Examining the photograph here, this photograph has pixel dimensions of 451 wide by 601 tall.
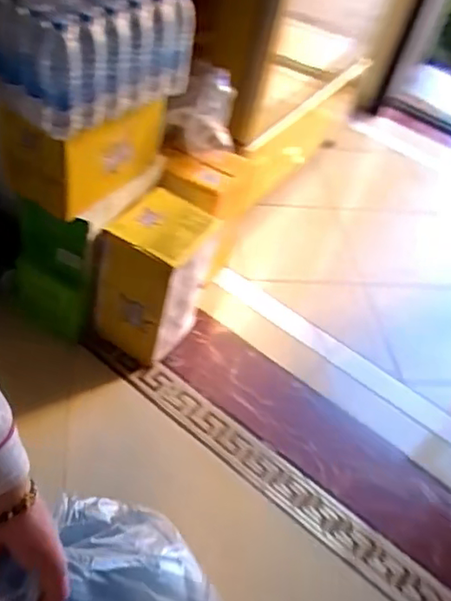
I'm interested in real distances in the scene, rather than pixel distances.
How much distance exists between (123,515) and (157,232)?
920mm

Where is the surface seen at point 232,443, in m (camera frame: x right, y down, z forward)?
(0.010, 0.372, 1.554)

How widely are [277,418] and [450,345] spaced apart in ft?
2.036

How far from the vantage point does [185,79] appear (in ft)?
4.495

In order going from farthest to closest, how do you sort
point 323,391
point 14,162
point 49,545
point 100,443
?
point 323,391 > point 100,443 > point 14,162 > point 49,545

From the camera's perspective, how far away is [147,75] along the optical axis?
1.342 metres

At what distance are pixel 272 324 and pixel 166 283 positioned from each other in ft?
1.752

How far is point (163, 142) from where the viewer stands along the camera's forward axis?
1653 millimetres

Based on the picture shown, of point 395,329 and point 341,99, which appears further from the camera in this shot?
point 341,99

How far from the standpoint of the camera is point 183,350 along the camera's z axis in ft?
5.590

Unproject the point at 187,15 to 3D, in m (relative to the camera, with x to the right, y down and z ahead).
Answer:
(-0.086, -0.595, 1.274)

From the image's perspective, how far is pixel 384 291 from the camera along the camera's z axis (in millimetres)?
2029

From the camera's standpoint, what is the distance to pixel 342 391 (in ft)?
5.783

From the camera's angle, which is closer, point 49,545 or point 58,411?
point 49,545

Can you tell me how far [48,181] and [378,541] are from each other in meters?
1.138

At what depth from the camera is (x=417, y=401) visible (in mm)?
1882

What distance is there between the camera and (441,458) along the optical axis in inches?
72.60

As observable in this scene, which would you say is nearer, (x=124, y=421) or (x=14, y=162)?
(x=14, y=162)

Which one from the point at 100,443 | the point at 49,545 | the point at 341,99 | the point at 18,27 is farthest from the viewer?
the point at 341,99

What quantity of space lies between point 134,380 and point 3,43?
883mm

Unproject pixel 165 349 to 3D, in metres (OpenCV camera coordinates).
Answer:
(-0.174, 0.139, 1.653)

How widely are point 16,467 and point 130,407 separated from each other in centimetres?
117.4

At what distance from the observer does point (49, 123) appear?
117.5cm
